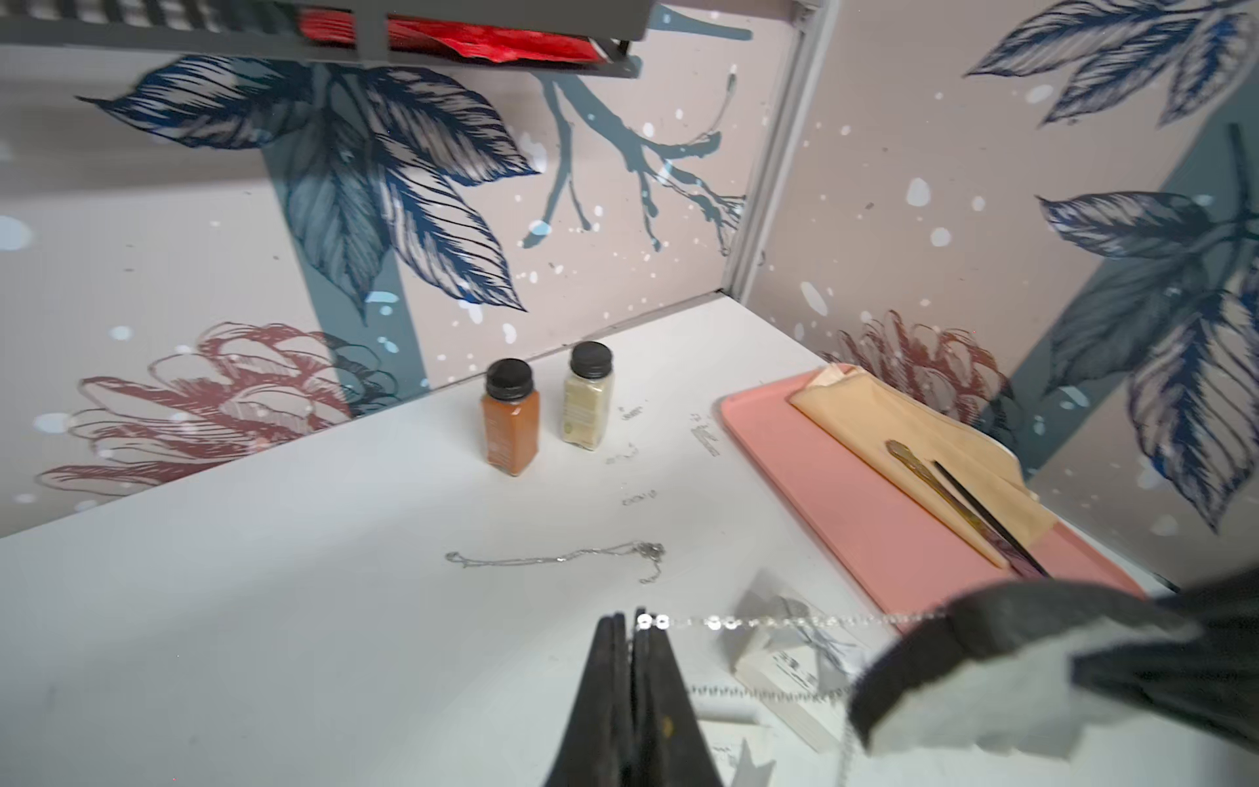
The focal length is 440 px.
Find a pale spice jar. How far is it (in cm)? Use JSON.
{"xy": [588, 402], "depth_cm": 44.1}
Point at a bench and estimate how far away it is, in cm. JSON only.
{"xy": [273, 612], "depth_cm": 32.7}
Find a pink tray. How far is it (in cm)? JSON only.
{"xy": [852, 492], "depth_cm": 48.7}
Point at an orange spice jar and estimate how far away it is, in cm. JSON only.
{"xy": [513, 422], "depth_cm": 39.8}
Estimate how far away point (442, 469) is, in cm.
44.2
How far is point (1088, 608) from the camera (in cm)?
9.9
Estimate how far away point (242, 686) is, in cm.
29.2
